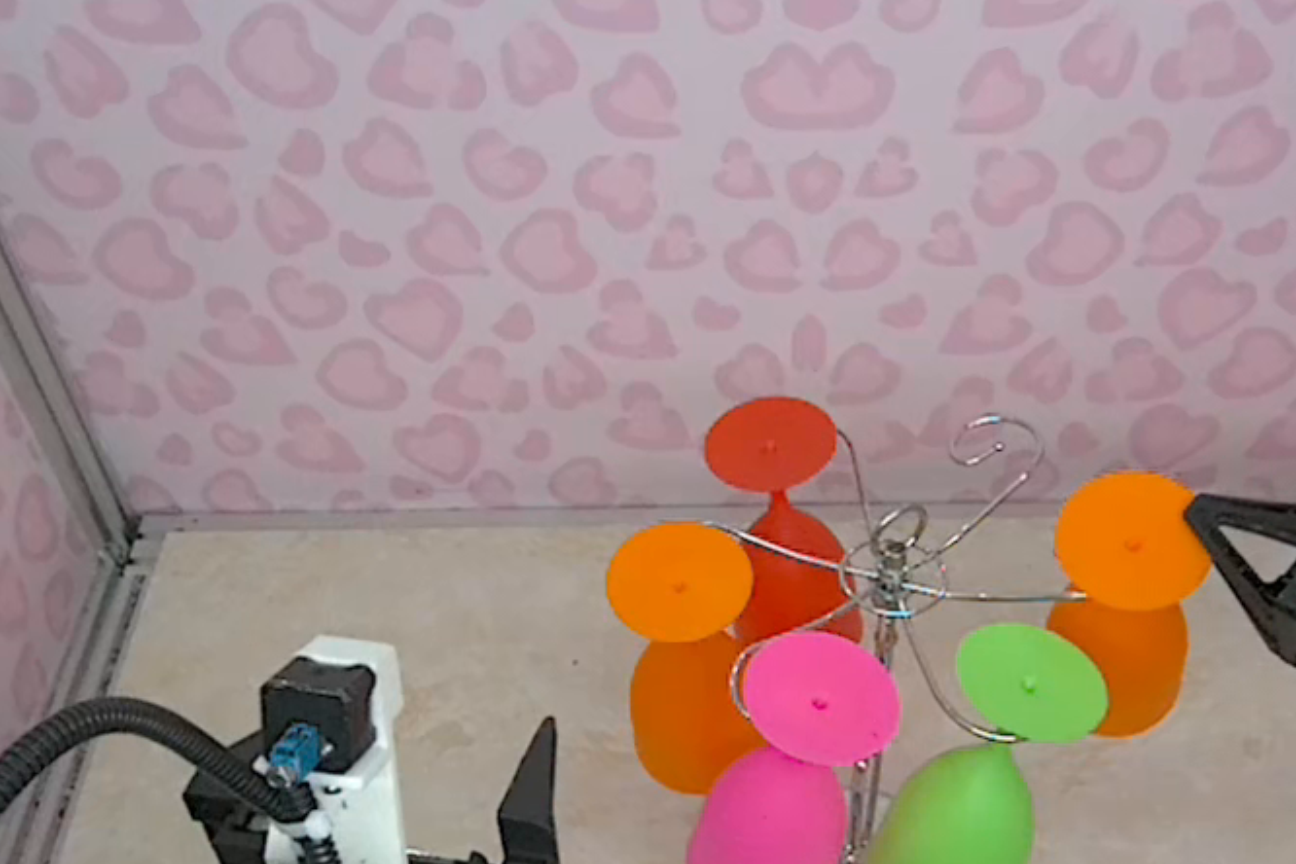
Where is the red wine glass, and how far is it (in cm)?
(775, 446), 81.5 cm
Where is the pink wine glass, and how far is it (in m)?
(767, 841), 0.767 m
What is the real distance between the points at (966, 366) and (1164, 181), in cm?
20.3
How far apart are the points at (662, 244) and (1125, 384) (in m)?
0.389
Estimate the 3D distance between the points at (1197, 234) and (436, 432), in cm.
61.2
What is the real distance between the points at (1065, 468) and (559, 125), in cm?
51.4
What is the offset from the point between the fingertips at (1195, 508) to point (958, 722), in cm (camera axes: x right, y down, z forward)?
-12.0, 10.2, -3.2
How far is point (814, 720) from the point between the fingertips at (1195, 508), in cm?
21.4
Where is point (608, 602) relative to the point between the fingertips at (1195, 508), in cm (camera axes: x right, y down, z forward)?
-28.9, 4.5, 3.0
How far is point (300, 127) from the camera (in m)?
0.995
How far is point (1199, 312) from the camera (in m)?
1.120
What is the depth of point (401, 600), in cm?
118.7
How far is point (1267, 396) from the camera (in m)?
1.179
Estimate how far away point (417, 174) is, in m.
1.025
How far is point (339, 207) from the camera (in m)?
1.043
